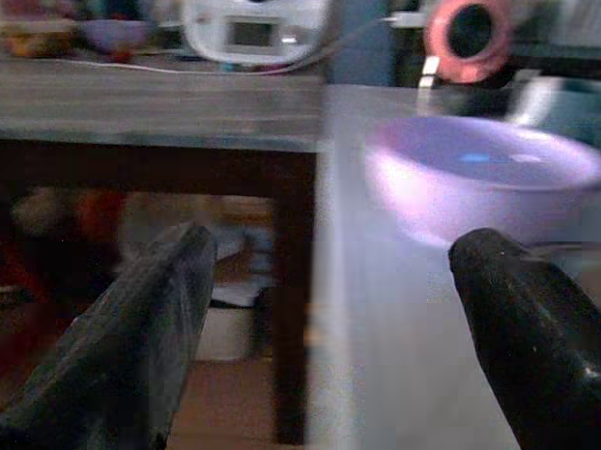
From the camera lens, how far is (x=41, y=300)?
939mm

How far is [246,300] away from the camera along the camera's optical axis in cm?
86.8

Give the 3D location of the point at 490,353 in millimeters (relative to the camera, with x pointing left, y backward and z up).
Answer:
(-40, -82, -27)

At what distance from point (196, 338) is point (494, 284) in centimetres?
6.3

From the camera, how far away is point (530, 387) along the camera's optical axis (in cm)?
6.9

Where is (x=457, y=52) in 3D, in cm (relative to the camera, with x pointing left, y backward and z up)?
(-26.0, -64.2, 28.5)

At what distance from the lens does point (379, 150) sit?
0.817 ft

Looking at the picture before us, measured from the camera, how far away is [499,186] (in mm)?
193

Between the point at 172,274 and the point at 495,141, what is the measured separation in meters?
0.289

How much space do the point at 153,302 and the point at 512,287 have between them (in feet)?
0.212

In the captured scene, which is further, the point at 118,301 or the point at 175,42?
the point at 175,42

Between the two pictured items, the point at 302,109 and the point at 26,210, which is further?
the point at 26,210

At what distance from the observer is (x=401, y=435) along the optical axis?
0.462 ft

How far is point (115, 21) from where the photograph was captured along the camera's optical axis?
83.4cm

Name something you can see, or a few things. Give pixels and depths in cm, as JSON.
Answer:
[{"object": "small display", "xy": [250, 27], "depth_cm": 74.6}, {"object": "pink roll", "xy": [468, 27], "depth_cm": 62.0}]

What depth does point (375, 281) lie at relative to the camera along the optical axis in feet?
0.725

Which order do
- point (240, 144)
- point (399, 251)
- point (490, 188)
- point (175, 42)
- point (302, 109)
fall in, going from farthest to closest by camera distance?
point (175, 42)
point (302, 109)
point (240, 144)
point (399, 251)
point (490, 188)

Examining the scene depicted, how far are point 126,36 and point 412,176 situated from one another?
85.3 centimetres
